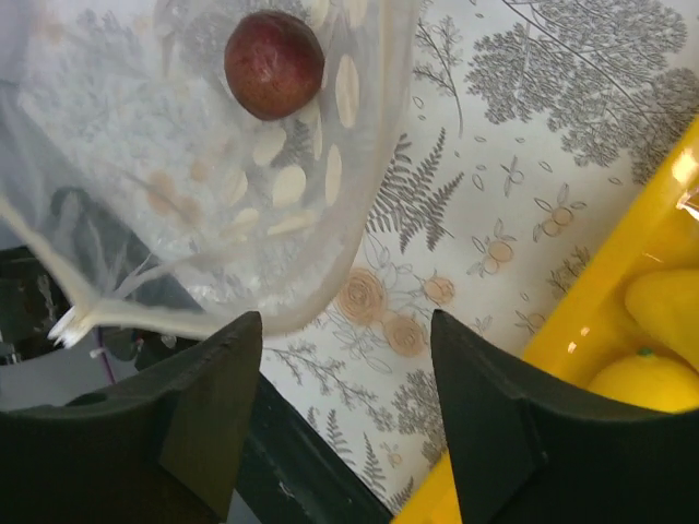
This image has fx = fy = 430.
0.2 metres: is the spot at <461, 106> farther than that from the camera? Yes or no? yes
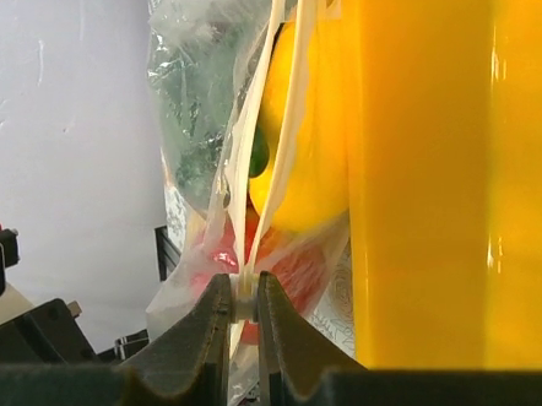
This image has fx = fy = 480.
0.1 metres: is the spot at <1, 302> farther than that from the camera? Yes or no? yes
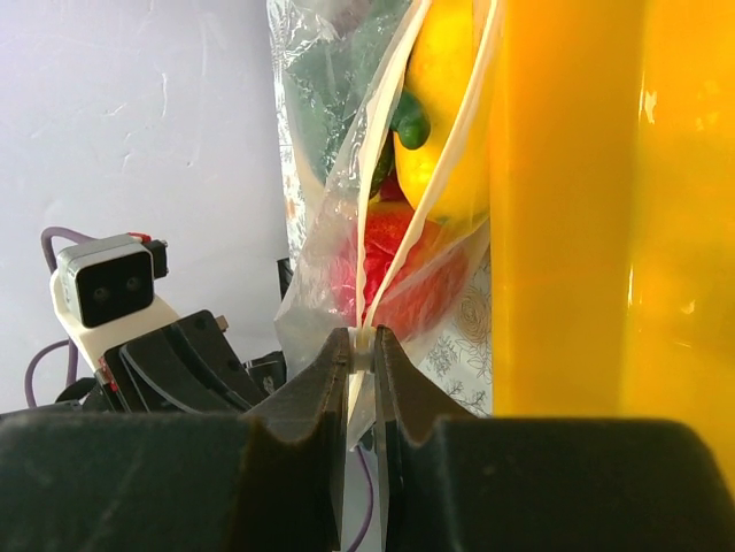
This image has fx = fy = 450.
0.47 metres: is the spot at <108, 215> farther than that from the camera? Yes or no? yes
